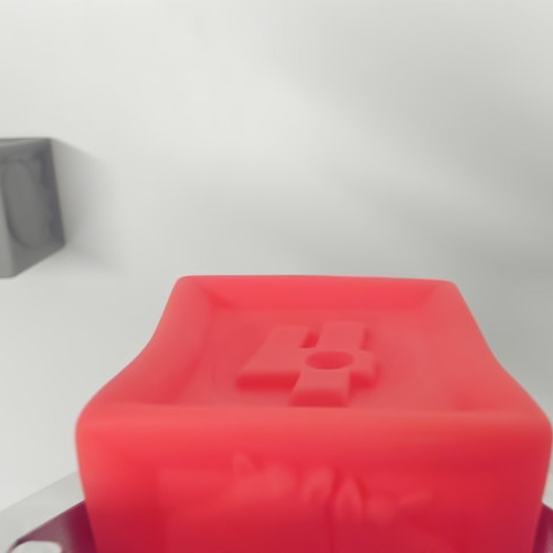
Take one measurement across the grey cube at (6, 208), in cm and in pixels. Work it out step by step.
Physical span: about 5.7 cm
Edge pixels: (6, 139), (6, 275)
Span in pixels = 275 - 139 = 136 px
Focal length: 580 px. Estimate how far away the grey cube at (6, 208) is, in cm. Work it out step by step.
Depth = focal length * physical span / span in pixels = 580 * 5.7 / 136 = 24.3 cm
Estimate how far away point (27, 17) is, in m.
0.265
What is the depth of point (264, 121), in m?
0.278
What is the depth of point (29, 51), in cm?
26.9
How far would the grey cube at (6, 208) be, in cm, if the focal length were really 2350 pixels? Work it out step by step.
Depth = focal length * physical span / span in pixels = 2350 * 5.7 / 136 = 98.5 cm
